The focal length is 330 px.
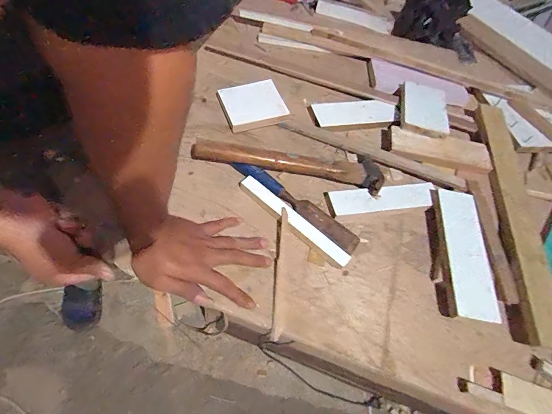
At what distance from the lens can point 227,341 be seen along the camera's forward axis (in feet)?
3.623

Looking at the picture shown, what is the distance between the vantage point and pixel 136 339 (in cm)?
109.3

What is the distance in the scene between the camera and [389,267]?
49.6cm

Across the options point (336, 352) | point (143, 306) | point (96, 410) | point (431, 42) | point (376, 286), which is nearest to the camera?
point (336, 352)

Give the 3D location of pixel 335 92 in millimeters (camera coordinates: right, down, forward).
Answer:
(127, -245, 698)

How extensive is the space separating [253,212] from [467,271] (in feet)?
1.076

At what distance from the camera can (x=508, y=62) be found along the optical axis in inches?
31.81

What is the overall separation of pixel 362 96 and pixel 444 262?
1.246 ft

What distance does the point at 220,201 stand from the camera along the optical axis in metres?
0.518

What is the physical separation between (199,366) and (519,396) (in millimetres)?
904

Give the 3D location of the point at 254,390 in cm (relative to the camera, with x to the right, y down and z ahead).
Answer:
(-6.7, 58.0, 102.7)

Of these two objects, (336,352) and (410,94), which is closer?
(336,352)

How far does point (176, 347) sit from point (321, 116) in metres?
0.897

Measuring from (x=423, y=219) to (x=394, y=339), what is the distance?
210mm

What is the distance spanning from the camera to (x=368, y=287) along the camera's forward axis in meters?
0.475

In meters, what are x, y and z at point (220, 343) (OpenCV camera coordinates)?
(-0.189, 0.462, 1.104)

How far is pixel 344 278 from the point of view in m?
0.477

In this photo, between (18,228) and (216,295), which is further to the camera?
(216,295)

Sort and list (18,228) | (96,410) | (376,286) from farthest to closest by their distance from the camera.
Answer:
(96,410) > (376,286) > (18,228)

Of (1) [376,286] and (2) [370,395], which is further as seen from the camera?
(2) [370,395]

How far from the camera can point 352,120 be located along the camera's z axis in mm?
652

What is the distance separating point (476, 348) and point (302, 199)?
0.325 m

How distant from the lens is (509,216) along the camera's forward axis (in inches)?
21.32
